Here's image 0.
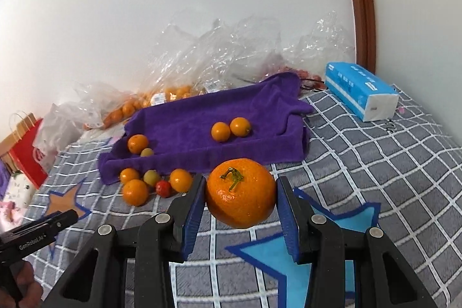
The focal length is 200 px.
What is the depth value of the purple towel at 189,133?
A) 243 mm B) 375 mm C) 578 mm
B
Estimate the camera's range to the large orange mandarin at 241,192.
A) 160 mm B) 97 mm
B
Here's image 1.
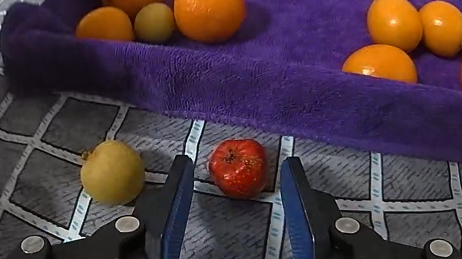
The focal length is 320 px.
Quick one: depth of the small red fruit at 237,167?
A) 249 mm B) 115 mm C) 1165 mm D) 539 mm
B
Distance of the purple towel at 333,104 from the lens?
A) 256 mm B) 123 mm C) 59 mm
B
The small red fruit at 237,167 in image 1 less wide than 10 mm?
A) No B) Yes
A
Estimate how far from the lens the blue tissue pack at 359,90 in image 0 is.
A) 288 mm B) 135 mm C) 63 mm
A
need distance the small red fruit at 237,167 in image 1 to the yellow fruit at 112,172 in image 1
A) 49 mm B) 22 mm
A
